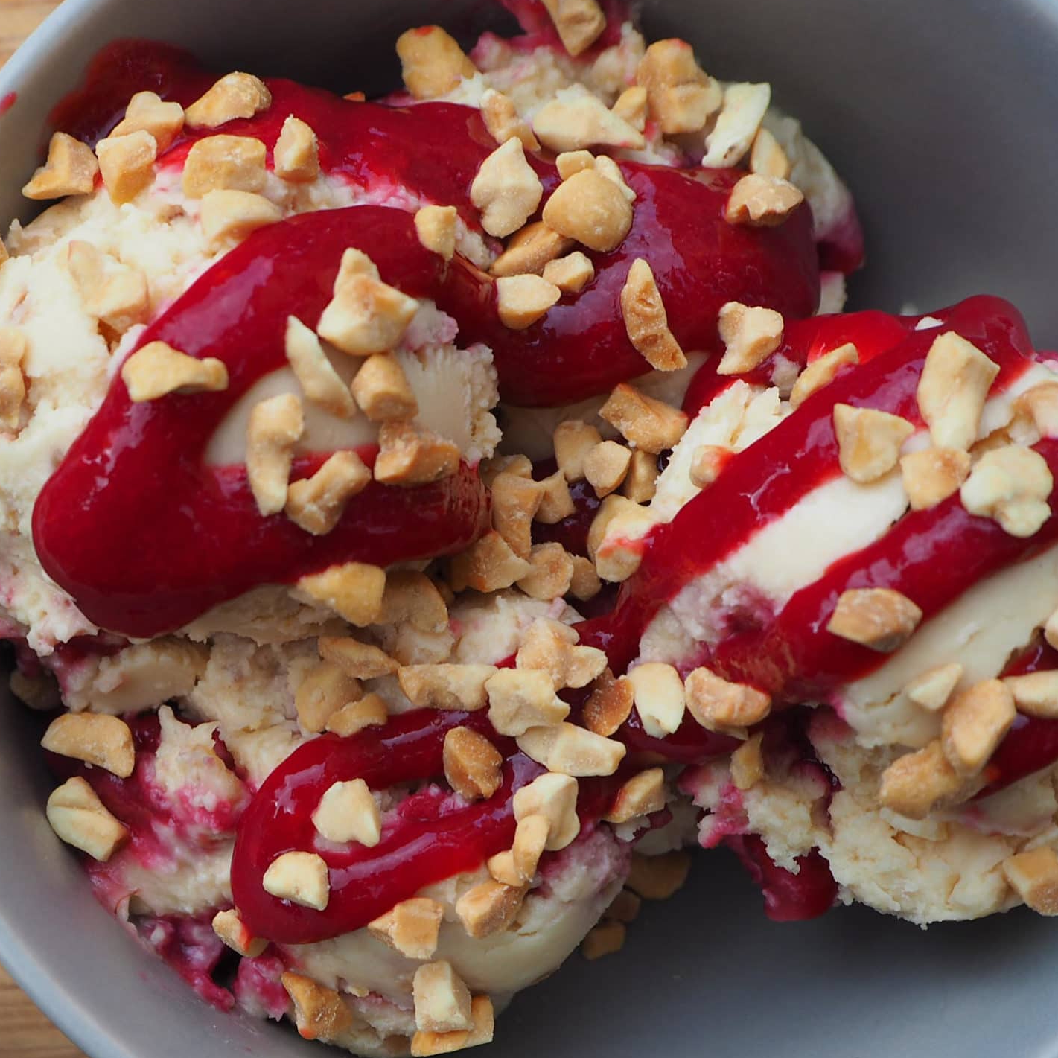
Range to the ice cream at (539, 531)? No need to be exact. Reply in plain English.
Answer:
The camera is 9 inches from the ice cream at (539, 531).
The chopped peanut at (274, 449) — depth? No need to be exact. Reply in plain English.
Answer:
About 8 inches.
